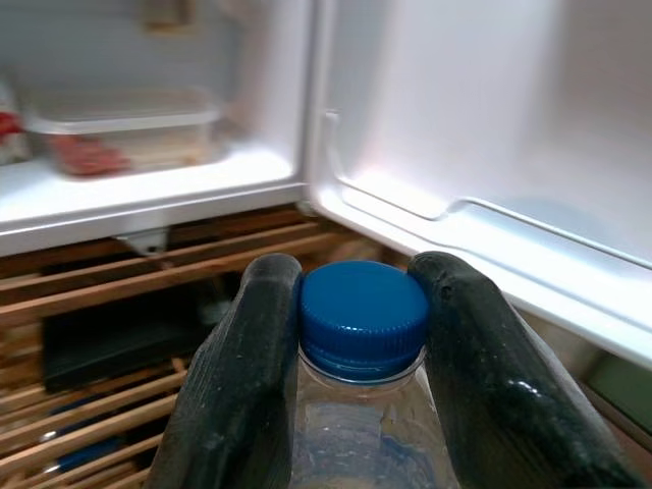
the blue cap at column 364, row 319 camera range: 3 inches
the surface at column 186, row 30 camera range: 18 inches
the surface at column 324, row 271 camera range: 4 inches
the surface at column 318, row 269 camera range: 4 inches
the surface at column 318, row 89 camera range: 15 inches
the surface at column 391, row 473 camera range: 4 inches
